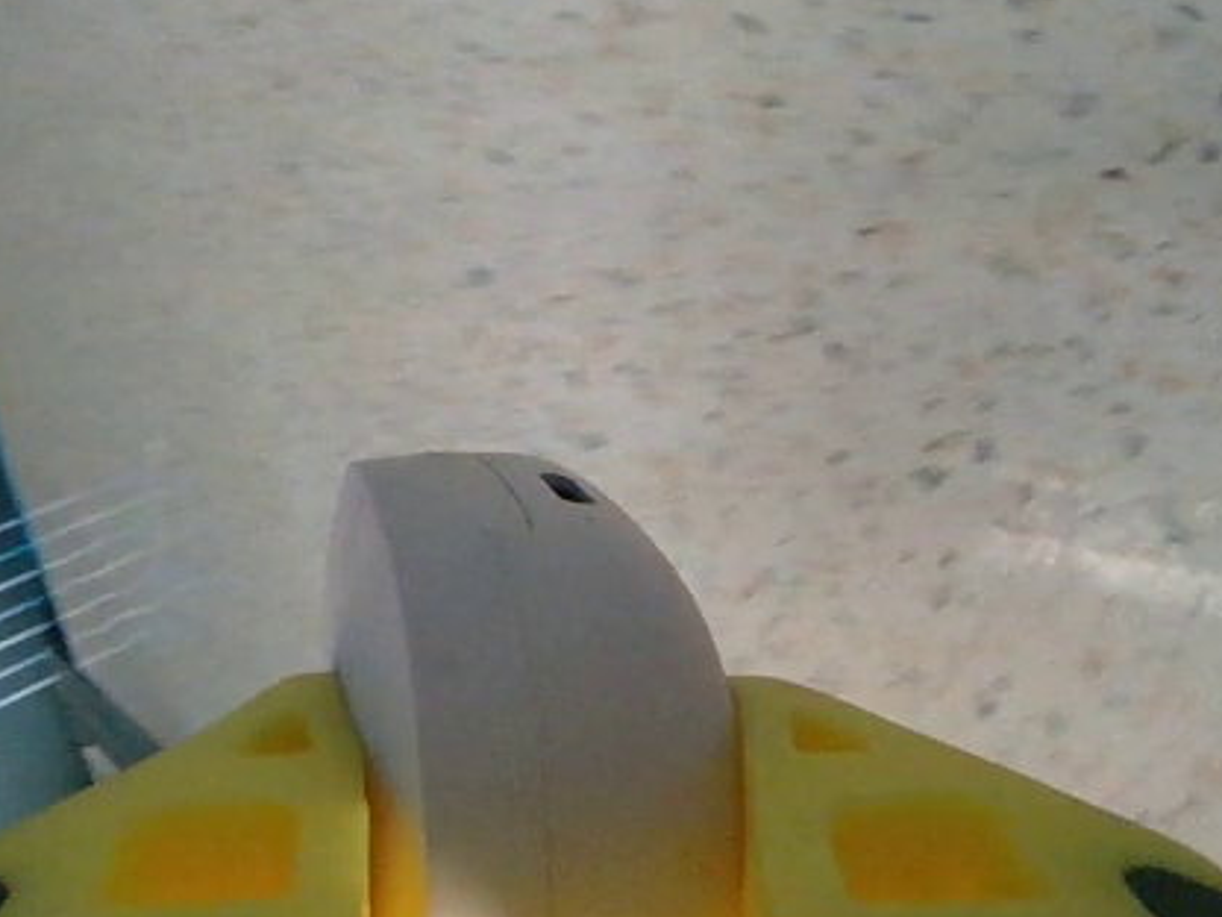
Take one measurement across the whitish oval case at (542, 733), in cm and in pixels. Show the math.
Actual span ≈ 2.6 cm
Edges: (366, 743), (733, 724)
Span in pixels = sqrt((733 - 366)^2 + (743 - 724)^2) = 367 px
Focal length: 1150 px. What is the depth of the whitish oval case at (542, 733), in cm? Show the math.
Depth = focal length * actual span / span in pixels = 1150 * 2.6 / 367 = 8.1 cm
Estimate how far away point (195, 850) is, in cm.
7.1
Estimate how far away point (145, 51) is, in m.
0.313
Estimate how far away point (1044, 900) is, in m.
0.061
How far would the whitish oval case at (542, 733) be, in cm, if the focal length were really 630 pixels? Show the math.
Depth = focal length * actual span / span in pixels = 630 * 2.6 / 367 = 4.5 cm
